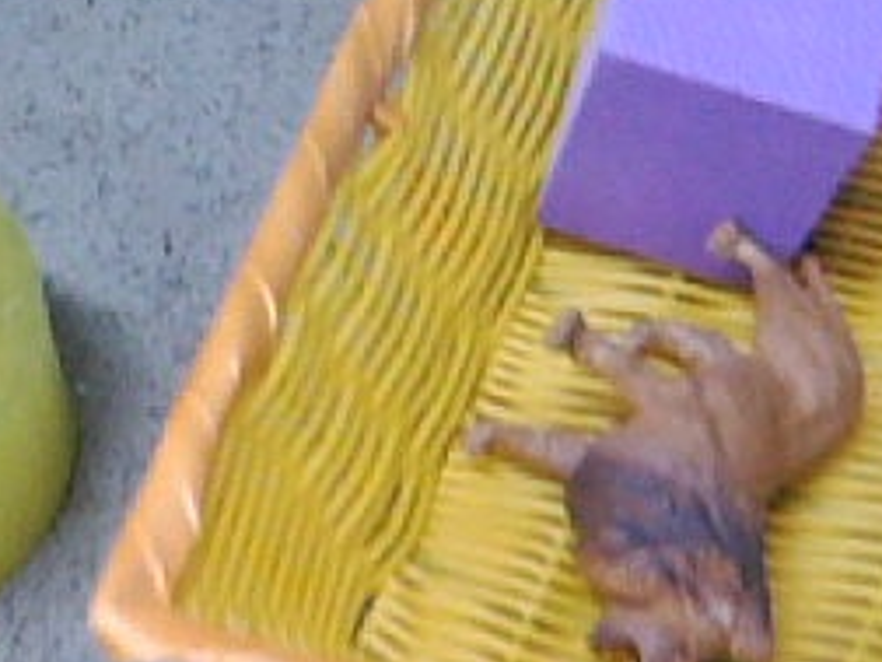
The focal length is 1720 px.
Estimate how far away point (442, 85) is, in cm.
39.2
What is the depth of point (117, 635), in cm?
28.5
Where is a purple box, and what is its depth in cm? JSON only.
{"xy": [733, 82], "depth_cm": 35.6}
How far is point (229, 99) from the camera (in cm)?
45.3
